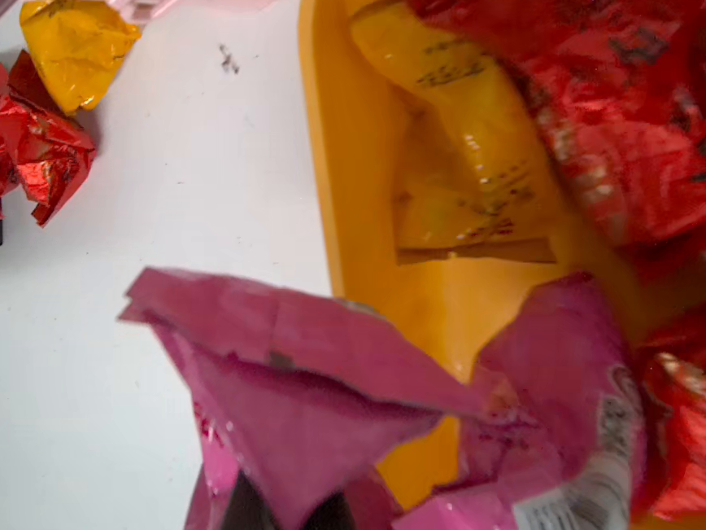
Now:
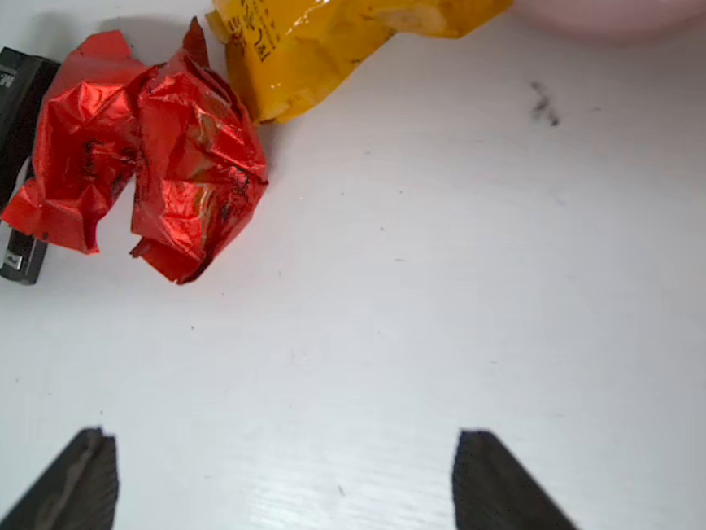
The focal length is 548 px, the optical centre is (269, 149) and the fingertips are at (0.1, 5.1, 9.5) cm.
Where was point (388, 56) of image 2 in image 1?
[143, 47]
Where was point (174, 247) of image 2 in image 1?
[44, 204]
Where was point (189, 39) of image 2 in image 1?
[15, 70]
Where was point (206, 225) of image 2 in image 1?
[50, 187]
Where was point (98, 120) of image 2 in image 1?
out of view
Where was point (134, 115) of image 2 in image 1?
[0, 125]
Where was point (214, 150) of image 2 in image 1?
[49, 137]
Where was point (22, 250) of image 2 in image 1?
out of view
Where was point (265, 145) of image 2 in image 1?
[90, 124]
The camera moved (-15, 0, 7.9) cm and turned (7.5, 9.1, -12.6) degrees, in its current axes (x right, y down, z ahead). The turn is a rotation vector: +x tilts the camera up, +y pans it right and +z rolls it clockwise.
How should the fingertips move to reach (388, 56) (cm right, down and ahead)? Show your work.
In image 1: (143, 47)
Lens distortion: small
Corrected for the turn = (143, 47) rotated by (-7.5, -9.1, 12.6) degrees = (70, 81)
Disparity in x = 70 − 388 = -318 px
Pixels from centre = 70 − 269 = -199 px
Depth = (focal length × move right − pixels from centre × move ahead) / disparity = (548 × (-15) − (-199) × 7.9) / (-318) = (-8220 − (-1572.1)) / (-318) = -6647.9 / (-318) = 20.9 cm
Right of the camera ≈ 4.5 cm
Down from the camera ≈ -3.3 cm
Offset = (right, down, depth) − fingertips = (4.5, -3.3, 20.9) − (0.1, 5.1, 9.5) = (4.4, -8.4, 11.4) cm
If I closed now, would that point be between the fingertips? no
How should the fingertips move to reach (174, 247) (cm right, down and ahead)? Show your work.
In image 1: (44, 204)
Lens distortion: small
Corrected for the turn = (44, 204) rotated by (-7.5, -9.1, 12.6) degrees = (-86, 219)
Disparity in x = -86 − 174 = -260 px
Pixels from centre = -86 − 269 = -355 px
Depth = (focal length × move right − pixels from centre × move ahead) / disparity = (548 × (-15) − (-355) × 7.9) / (-260) = (-8220 − (-2804.5)) / (-260) = -5415.5 / (-260) = 20.8 cm
Right of the camera ≈ -3.6 cm
Down from the camera ≈ 3.5 cm
Offset = (right, down, depth) − fingertips = (-3.6, 3.5, 20.8) − (0.1, 5.1, 9.5) = (-3.7, -1.6, 11.3) cm
If I closed now, would that point be between the fingertips? no
